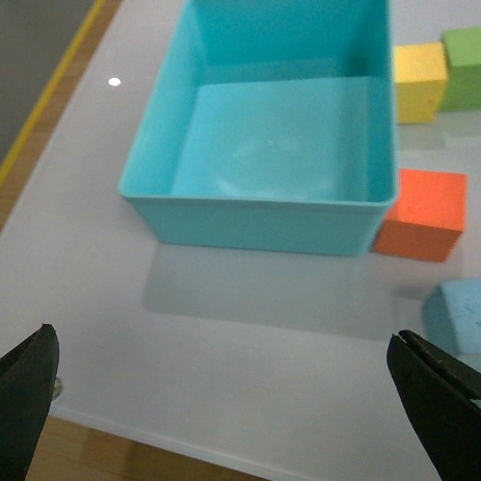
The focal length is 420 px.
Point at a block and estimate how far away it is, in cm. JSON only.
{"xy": [424, 223], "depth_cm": 34.1}
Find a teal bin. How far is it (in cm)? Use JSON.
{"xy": [264, 148], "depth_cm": 49.9}
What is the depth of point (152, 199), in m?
0.381
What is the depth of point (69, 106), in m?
0.644
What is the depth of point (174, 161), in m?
0.497
